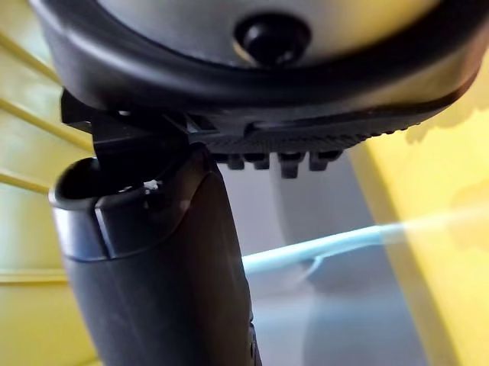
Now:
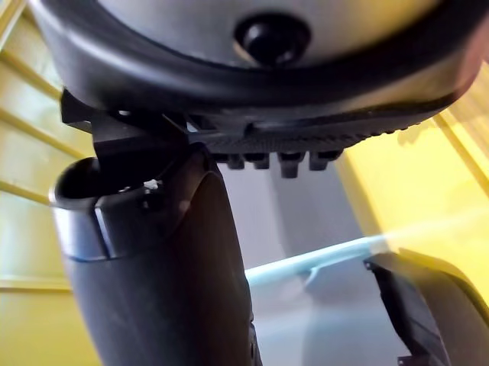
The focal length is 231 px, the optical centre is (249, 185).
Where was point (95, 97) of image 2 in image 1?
on the gripper
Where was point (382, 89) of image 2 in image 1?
on the gripper
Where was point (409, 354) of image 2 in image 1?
out of view
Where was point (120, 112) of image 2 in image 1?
on the gripper
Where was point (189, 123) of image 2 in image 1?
on the gripper
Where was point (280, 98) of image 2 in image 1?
on the gripper
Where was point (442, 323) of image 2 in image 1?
out of view
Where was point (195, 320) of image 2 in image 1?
on the gripper
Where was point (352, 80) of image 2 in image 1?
on the gripper
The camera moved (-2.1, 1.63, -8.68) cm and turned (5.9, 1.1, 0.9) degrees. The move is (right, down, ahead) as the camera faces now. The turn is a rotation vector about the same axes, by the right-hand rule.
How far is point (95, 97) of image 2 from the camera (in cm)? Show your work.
Same point in image 1: it moves with the camera, so can't triangulate
Depth ≈ 6.4 cm
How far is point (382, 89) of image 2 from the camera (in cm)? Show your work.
Same point in image 1: it moves with the camera, so can't triangulate
Depth ≈ 5.7 cm
